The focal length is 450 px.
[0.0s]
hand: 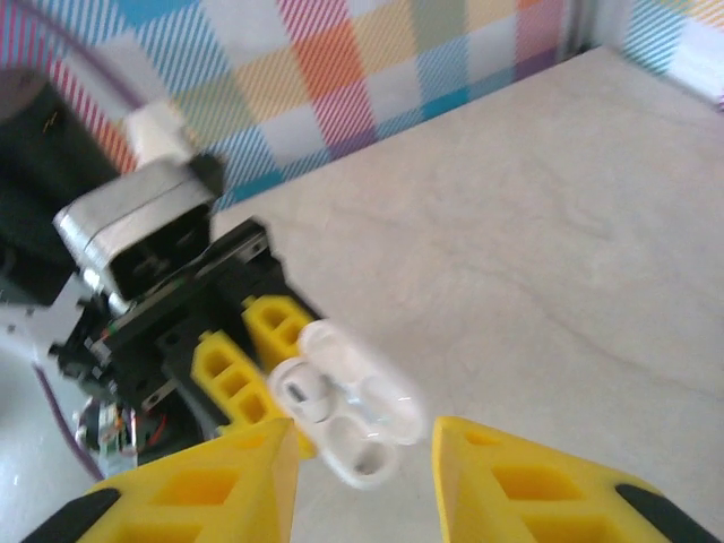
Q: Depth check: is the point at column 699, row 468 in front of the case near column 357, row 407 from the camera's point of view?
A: no
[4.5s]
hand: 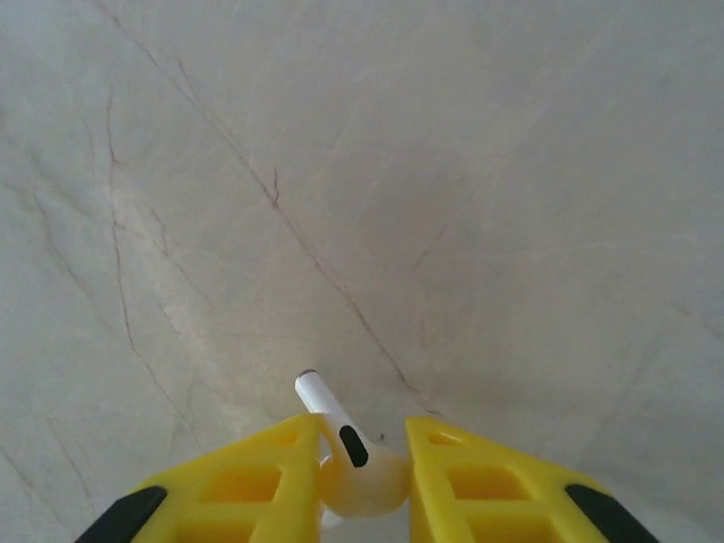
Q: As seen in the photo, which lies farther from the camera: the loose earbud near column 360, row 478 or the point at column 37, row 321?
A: It would be the point at column 37, row 321.
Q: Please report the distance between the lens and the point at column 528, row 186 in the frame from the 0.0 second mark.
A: The point at column 528, row 186 in the frame from the 0.0 second mark sits about 56.9 cm away.
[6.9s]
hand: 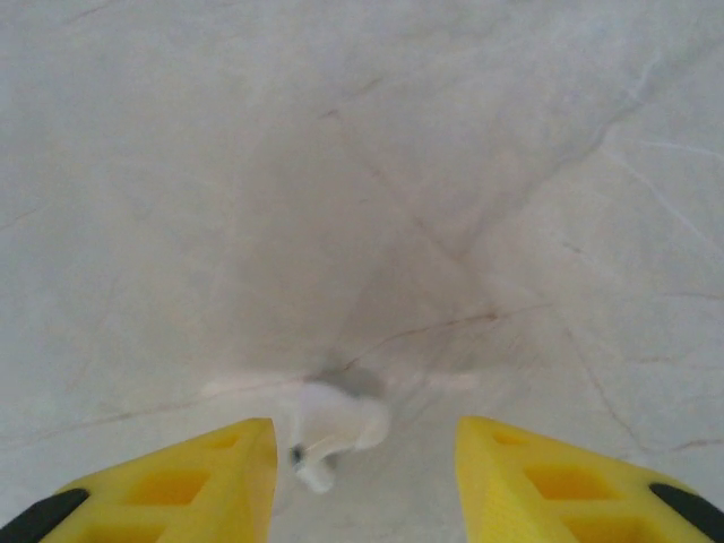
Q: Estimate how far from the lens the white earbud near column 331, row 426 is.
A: It's 10.7 cm away.
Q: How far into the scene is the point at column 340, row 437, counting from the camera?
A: Maybe 10.8 cm.
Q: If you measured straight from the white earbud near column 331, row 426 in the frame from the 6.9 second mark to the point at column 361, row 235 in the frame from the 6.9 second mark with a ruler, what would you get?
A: ~4.6 cm
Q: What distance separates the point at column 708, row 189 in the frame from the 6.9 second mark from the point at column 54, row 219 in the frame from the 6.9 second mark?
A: That's roughly 14.5 cm.
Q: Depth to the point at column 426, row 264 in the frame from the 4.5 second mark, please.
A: Close to 9.9 cm.
